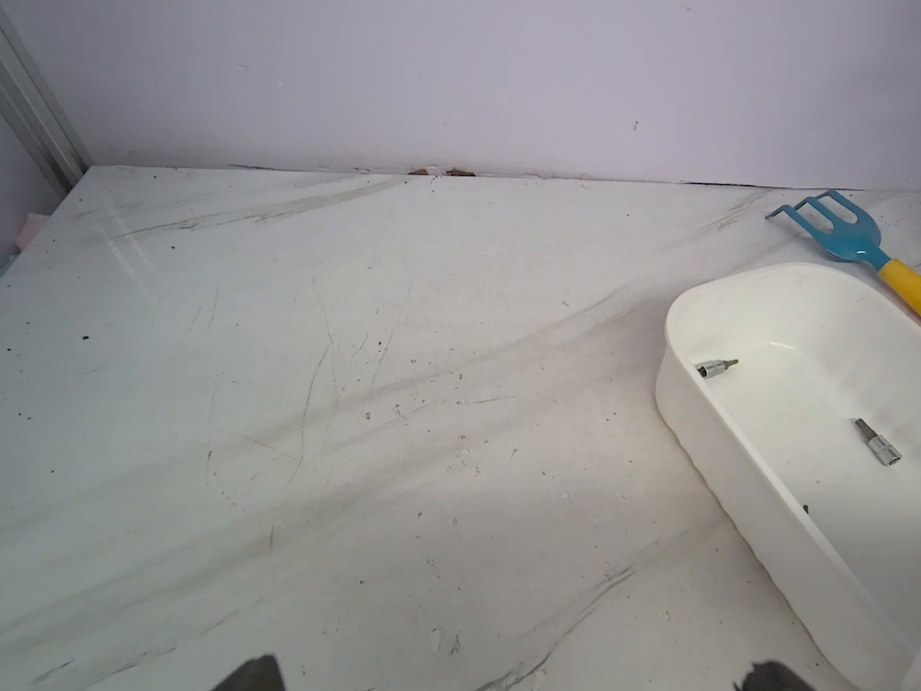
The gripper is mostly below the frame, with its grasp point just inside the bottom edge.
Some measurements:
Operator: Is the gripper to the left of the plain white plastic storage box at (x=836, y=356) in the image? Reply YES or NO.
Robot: YES
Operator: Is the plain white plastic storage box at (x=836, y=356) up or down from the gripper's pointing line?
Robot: down
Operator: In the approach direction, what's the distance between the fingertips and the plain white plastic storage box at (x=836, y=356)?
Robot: 270 millimetres
